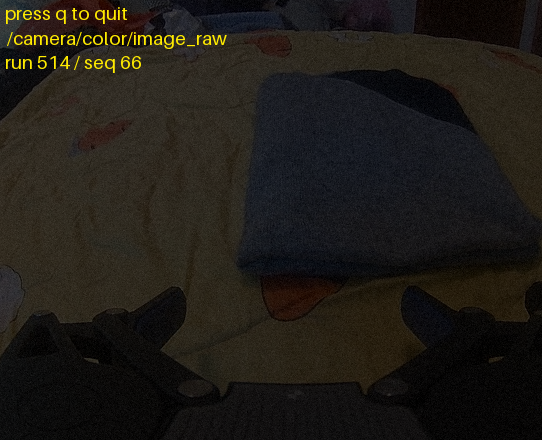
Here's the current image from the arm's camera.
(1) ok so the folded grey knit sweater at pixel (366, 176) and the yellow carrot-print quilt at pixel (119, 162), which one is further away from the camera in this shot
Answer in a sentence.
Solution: The yellow carrot-print quilt is further away.
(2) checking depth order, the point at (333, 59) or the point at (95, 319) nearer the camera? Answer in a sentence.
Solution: Pretty sure it's the point at (95, 319).
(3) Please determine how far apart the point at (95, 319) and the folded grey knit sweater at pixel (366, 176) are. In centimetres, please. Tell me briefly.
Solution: approx 19.3 centimeters
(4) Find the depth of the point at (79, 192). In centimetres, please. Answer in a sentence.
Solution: I'd estimate 27.2 centimeters.
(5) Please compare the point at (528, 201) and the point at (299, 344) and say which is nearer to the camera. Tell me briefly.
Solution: The point at (299, 344), I think.
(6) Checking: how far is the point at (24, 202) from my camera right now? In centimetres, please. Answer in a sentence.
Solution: I'd estimate 26.6 centimeters.
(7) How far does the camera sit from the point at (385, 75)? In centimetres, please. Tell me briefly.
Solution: Approximately 33.3 centimeters.
